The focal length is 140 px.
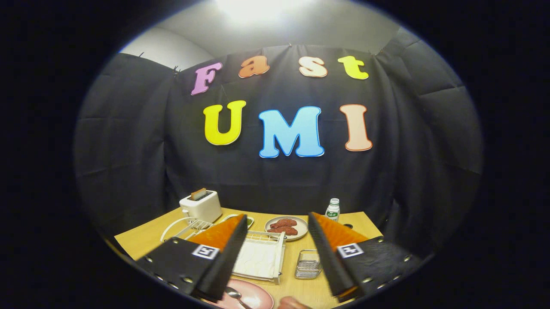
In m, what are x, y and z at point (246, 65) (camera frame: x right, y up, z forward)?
(-0.223, 0.752, 0.743)

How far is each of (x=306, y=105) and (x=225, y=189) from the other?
2.429 feet

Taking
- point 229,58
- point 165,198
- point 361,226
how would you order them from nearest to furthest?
point 361,226 → point 229,58 → point 165,198

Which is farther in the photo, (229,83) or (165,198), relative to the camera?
(165,198)

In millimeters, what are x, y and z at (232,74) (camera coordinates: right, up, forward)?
(-321, 684, 762)

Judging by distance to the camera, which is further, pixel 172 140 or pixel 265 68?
pixel 172 140

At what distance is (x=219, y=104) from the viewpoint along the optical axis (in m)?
0.788

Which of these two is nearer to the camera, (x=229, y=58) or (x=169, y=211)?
(x=229, y=58)

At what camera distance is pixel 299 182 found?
74.6cm

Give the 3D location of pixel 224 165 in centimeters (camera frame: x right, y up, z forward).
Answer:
(-32.7, -3.4, 80.9)

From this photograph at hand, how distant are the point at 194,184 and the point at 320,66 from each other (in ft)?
4.105

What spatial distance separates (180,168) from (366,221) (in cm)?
126.2

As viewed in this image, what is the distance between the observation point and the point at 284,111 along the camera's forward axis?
73.0cm

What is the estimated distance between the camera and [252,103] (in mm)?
756

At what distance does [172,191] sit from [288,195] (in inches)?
37.39

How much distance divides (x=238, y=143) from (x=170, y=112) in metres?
0.763

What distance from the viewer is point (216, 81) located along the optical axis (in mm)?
782

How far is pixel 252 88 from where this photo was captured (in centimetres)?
75.0

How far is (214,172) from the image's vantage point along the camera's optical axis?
0.824 m

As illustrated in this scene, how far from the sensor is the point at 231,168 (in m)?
0.804

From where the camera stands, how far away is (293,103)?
0.719m

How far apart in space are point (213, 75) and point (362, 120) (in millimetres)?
1058

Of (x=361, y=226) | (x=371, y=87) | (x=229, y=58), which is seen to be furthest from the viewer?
(x=229, y=58)
